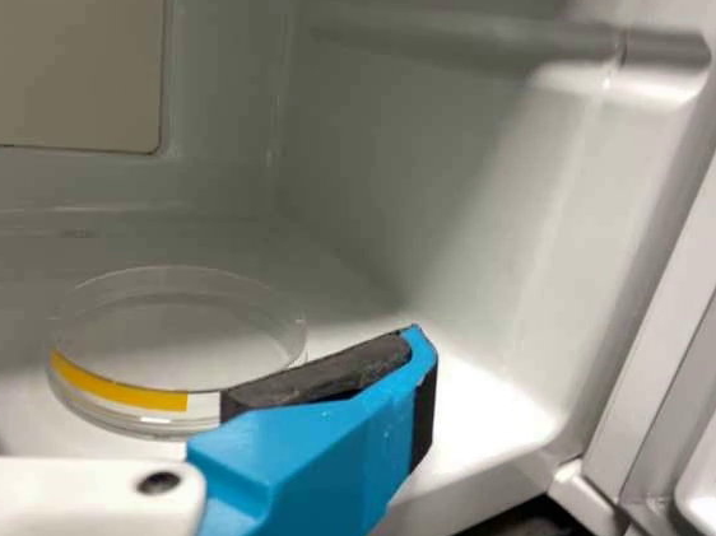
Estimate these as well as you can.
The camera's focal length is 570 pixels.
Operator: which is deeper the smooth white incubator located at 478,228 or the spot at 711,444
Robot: That's the smooth white incubator located at 478,228.
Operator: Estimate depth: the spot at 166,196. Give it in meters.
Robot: Around 0.39 m.
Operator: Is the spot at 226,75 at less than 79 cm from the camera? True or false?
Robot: true
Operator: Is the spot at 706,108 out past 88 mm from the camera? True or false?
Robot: true
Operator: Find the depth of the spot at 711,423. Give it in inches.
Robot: That's 8 in.
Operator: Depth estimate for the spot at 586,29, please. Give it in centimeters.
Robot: Approximately 22 cm.
